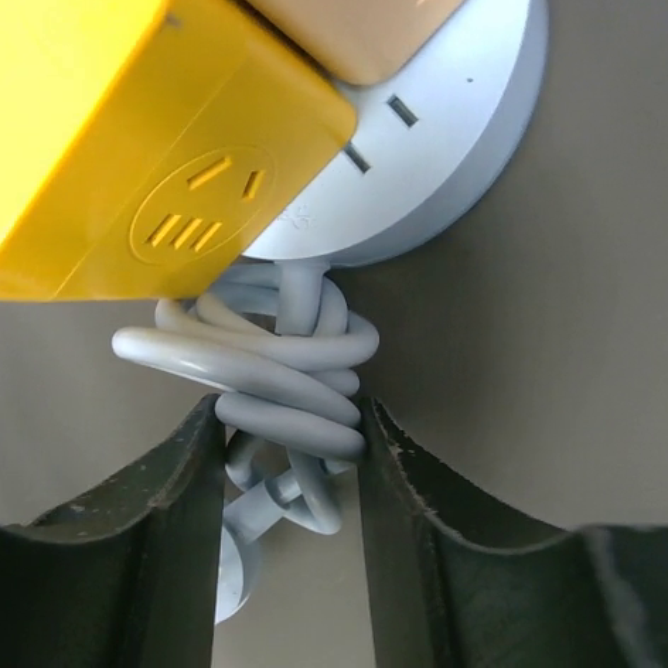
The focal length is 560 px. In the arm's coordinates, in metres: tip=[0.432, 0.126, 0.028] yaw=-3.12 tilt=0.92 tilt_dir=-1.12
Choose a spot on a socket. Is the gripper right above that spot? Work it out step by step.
Socket: at (442, 126)
Where the gripper would land: (317, 401)
Gap right in the image: about 0.041 m
Gap up in the image: about 0.065 m
Image right, in the arm's axes = (cos(yaw), sin(yaw)) = (cos(-3.12), sin(-3.12)) = (-1.000, -0.022)
Image up, in the arm's axes = (-sin(yaw), cos(yaw)) = (0.022, -1.000)
Move = gap right * image right + gap up * image up = 0.041 * (-1.000, -0.022) + 0.065 * (0.022, -1.000) = (-0.040, -0.066) m
Goal = tip + move = (0.432, 0.126) + (-0.040, -0.066) = (0.392, 0.060) m
Distance to move = sqrt((-0.040)^2 + (-0.066)^2) = 0.077 m
Lined up (within 0.02 m)? 0.077 >= 0.02, so no
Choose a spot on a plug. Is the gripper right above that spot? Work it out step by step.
Plug: at (82, 143)
Where the gripper would land: (317, 401)
Gap right in the image: about 0.005 m (as if seen from straight overhead; perspective puts the point's pixel left of the landing spot)
Gap up in the image: about 0.051 m
Image right, in the arm's axes = (cos(yaw), sin(yaw)) = (cos(-3.12), sin(-3.12)) = (-1.000, -0.022)
Image up, in the arm's axes = (-sin(yaw), cos(yaw)) = (0.022, -1.000)
Move = gap right * image right + gap up * image up = 0.005 * (-1.000, -0.022) + 0.051 * (0.022, -1.000) = (-0.004, -0.051) m
Goal = tip + move = (0.432, 0.126) + (-0.004, -0.051) = (0.428, 0.075) m
Distance to move = sqrt((-0.004)^2 + (-0.051)^2) = 0.051 m
Lined up (within 0.02 m)? 0.051 >= 0.02, so no
